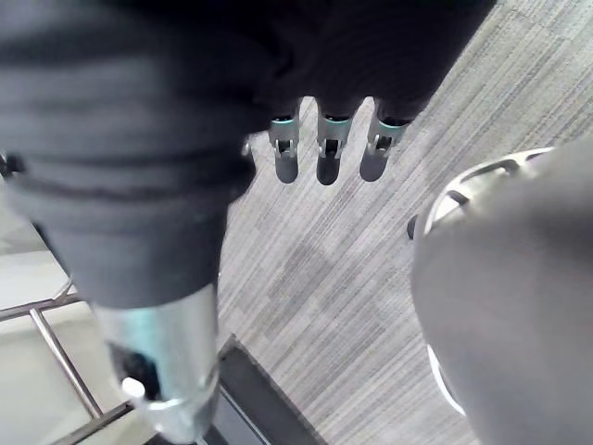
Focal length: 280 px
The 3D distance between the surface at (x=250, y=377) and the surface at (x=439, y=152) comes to 0.695m.
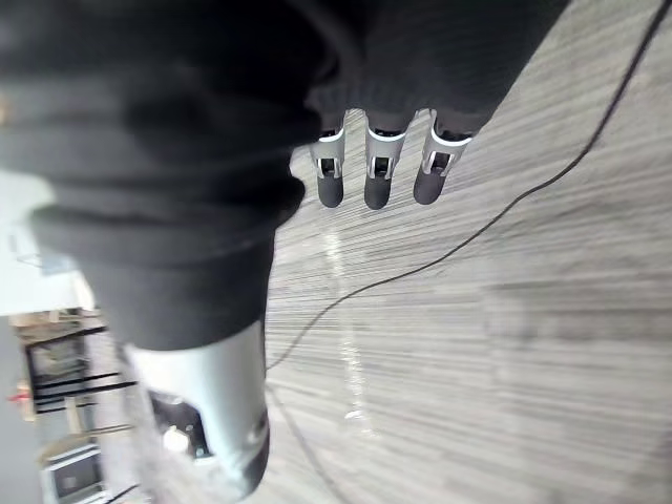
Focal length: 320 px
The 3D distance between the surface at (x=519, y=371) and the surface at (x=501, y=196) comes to 0.323m.
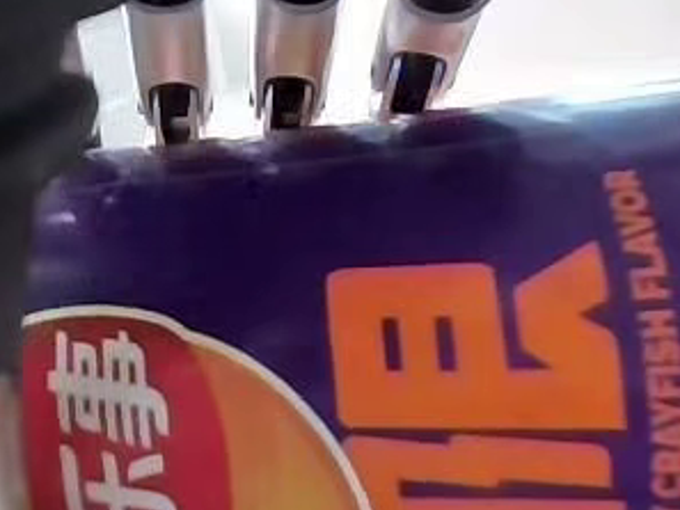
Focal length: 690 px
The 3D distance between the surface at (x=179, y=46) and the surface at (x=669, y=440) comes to 0.099m.
